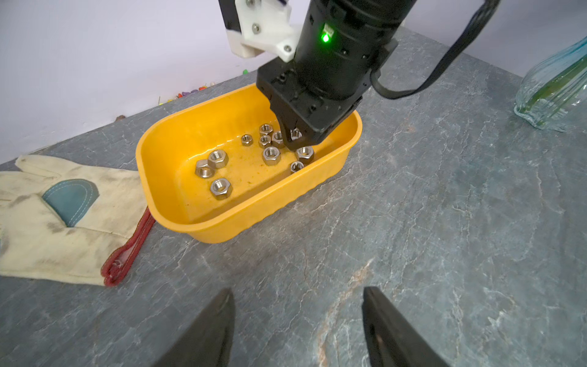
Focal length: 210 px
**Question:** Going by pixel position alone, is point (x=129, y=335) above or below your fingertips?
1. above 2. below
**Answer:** 2

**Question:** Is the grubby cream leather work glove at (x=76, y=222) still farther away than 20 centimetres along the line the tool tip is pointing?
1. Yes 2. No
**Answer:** 2

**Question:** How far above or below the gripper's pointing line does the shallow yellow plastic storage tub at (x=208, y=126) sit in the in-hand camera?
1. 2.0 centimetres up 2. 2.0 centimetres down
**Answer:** 1

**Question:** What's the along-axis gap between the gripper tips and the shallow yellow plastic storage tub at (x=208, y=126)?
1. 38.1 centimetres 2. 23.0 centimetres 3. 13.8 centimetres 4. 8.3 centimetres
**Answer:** 2

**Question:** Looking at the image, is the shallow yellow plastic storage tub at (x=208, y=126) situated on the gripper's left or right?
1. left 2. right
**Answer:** 1

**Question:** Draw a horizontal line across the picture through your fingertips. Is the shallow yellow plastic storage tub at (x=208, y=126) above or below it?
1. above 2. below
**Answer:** 1

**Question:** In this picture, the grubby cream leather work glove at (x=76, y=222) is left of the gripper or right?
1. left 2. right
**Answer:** 1

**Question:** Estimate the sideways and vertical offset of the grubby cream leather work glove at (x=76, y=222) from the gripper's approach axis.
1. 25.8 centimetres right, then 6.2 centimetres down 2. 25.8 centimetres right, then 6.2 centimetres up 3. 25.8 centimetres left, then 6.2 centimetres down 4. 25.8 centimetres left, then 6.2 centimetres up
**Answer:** 3

